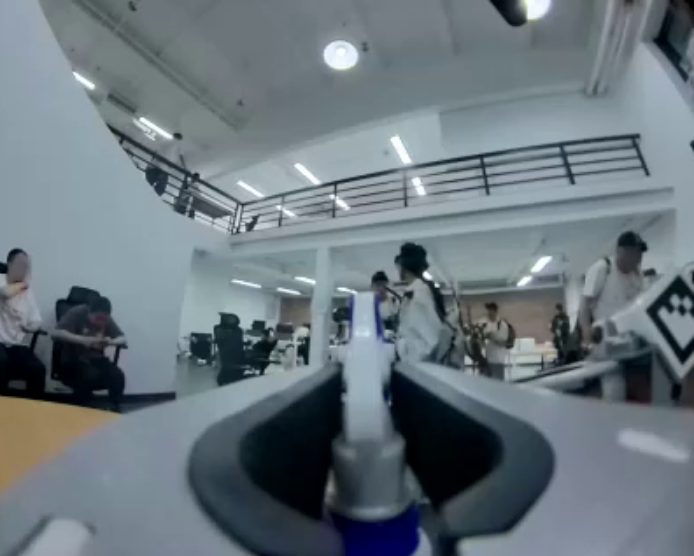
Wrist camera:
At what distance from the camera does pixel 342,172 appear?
Close to 590.4 centimeters.
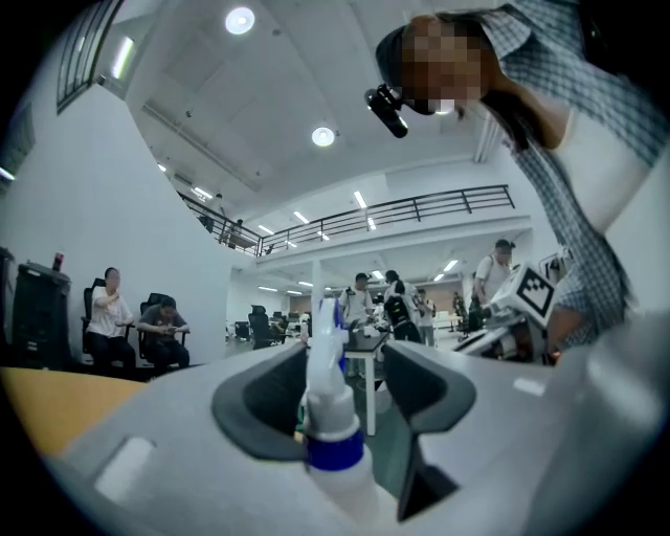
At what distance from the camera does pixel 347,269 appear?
Close to 422.1 centimeters.
